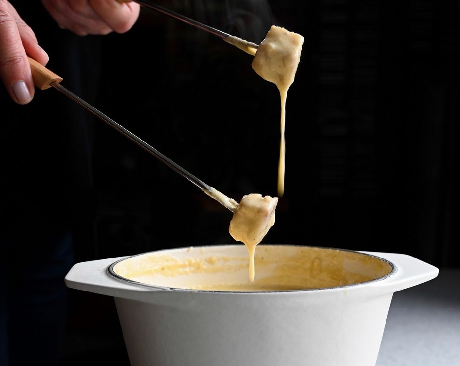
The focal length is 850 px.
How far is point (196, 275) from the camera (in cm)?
63.9
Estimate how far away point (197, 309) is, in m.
0.479
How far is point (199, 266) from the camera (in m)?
0.637
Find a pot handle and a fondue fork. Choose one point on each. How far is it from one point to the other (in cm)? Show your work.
Pot handle: pixel (103, 280), depth ~ 50.7 cm
Fondue fork: pixel (54, 81), depth ~ 55.8 cm
Gap in the image plane ~ 13.1 cm
Depth gap = 55.8 - 50.7 = 5.1 cm
Distance = sqrt(gap in the image plane**2 + depth gap**2) = sqrt(13.1**2 + 5.1**2) = 14.1 cm
